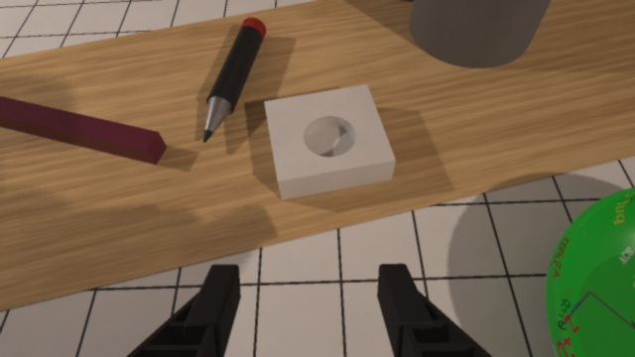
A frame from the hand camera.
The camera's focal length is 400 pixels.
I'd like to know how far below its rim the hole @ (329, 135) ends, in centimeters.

1.0

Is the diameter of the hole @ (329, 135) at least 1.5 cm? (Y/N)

Y

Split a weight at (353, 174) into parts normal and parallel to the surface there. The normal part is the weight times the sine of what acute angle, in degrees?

0

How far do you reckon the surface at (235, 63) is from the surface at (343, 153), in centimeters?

10.0

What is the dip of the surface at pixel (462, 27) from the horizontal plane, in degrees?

90

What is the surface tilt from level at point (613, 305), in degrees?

0

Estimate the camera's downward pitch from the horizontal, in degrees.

57

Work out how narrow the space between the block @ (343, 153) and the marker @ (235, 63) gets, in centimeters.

2.3

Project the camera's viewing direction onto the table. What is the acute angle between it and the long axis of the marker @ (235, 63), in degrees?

14

